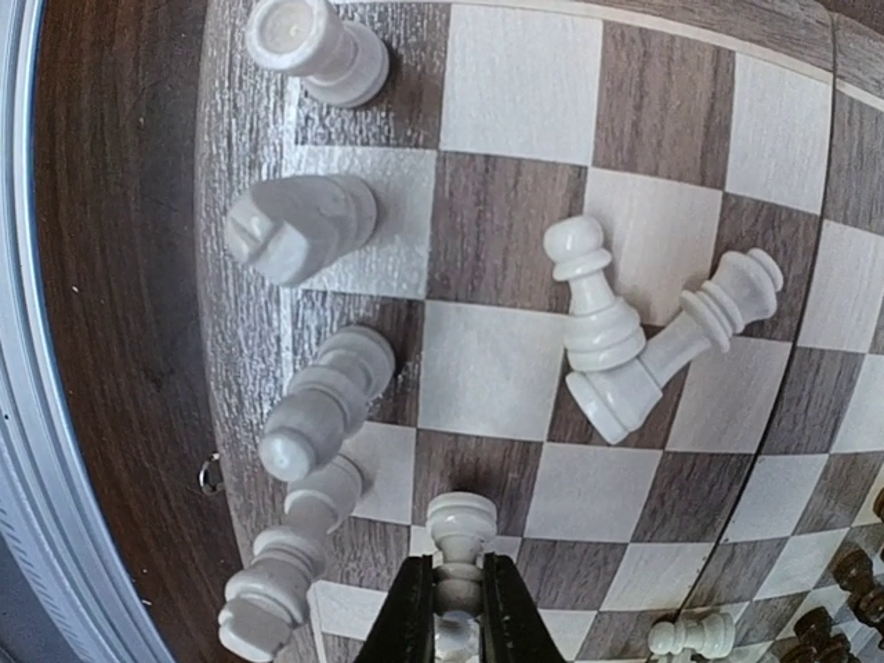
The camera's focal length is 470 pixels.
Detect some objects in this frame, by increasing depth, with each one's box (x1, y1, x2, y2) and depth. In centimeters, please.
1. wooden chessboard: [196, 0, 884, 663]; 8.0 cm
2. small metal ring: [198, 452, 224, 494]; 14.5 cm

